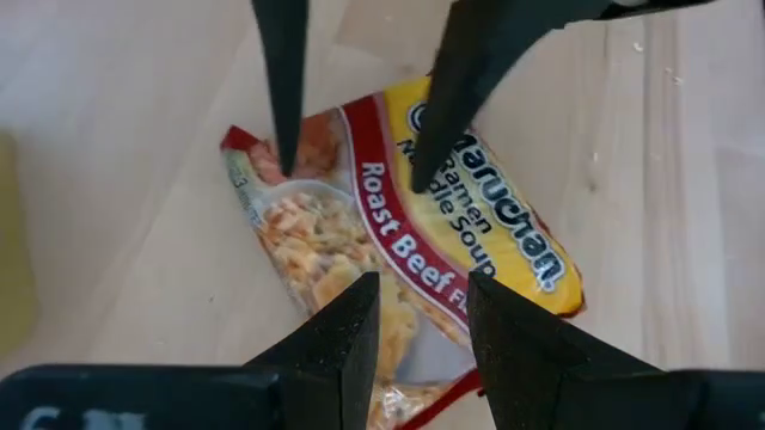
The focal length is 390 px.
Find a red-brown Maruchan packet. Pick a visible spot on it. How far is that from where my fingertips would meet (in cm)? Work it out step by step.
Where the fingertips would meet: pixel (421, 286), depth ≈ 11.0 cm
Red-brown Maruchan packet: pixel (343, 225), depth ≈ 15.1 cm
Ahead = object depth - fingertip depth = 15.1 - 11.0 = 4.1 cm
Right of the fingertips ≈ -2.7 cm
Down from the fingertips ≈ -1.7 cm
Total distance = sqrt(ahead^2 + right^2 + down^2) = sqrt(4.1^2 + (-2.7)^2 + (-1.7)^2) = 5.2 cm
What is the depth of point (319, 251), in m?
0.15
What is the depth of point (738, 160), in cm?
23.4
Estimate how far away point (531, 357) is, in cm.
6.8
